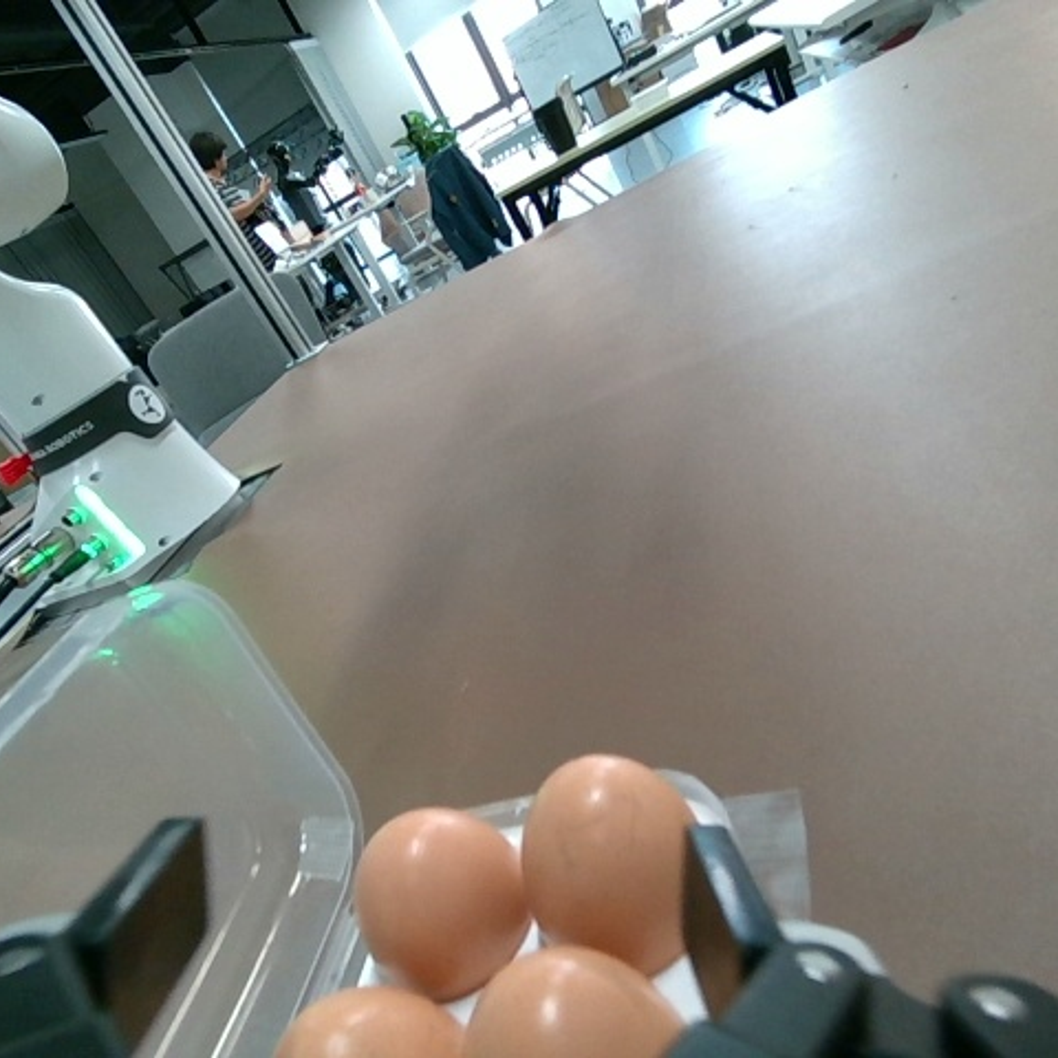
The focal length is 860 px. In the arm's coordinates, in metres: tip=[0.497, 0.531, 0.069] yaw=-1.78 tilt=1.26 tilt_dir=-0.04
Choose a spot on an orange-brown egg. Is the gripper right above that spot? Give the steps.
Orange-brown egg: pixel (441, 909)
Going straight down, the gripper lands at: (537, 949)
Error right in the image: about -0.017 m
Error up in the image: about 0.010 m
Image right, in the arm's axes = (cos(yaw), sin(yaw)) = (cos(-1.78), sin(-1.78)) = (-0.208, -0.978)
Image up, in the arm's axes = (-sin(yaw), cos(yaw)) = (0.978, -0.208)
Move = error right * image right + error up * image up = -0.017 * (-0.208, -0.978) + 0.010 * (0.978, -0.208) = (0.013, 0.015) m
Goal = tip + move = (0.497, 0.531) + (0.013, 0.015) = (0.510, 0.546) m
Distance to move = sqrt(0.013^2 + 0.015^2) = 0.01985 m
Lined up (within 0.02 m)? 0.01985 < 0.02, so yes
